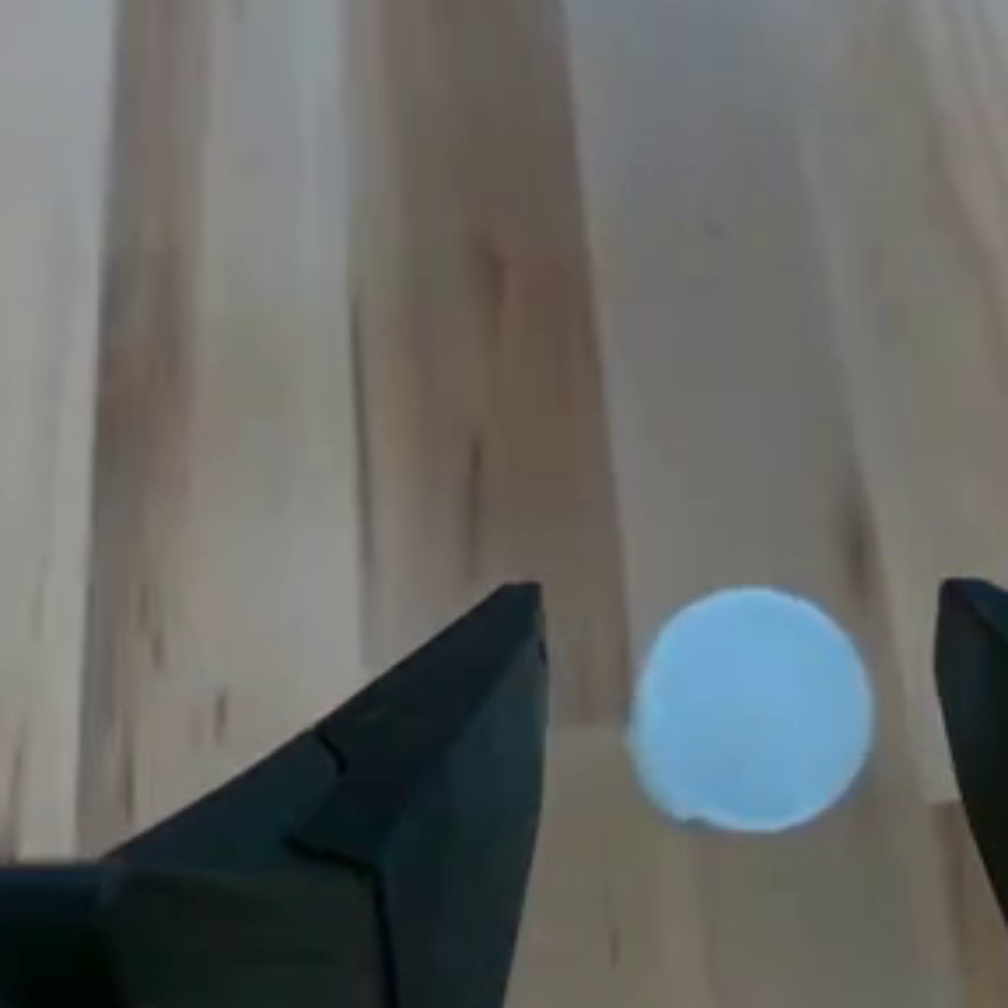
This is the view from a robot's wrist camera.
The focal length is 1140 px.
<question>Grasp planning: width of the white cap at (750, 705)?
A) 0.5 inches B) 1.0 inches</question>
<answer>B</answer>
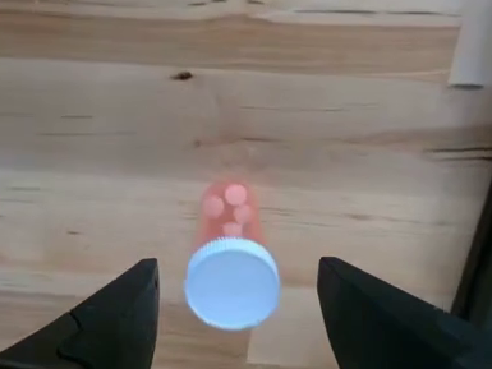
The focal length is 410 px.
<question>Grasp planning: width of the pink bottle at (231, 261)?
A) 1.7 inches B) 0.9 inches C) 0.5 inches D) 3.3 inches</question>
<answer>B</answer>
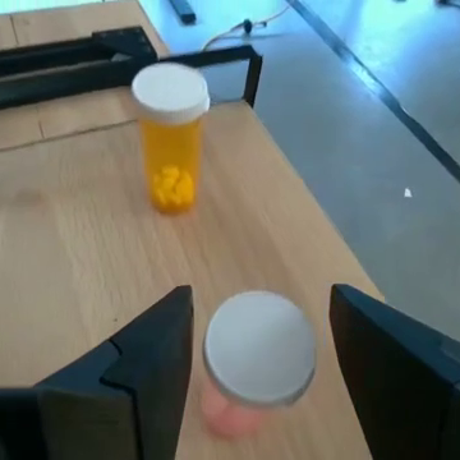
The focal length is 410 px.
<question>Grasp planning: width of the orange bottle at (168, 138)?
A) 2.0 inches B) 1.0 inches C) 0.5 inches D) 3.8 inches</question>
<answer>B</answer>
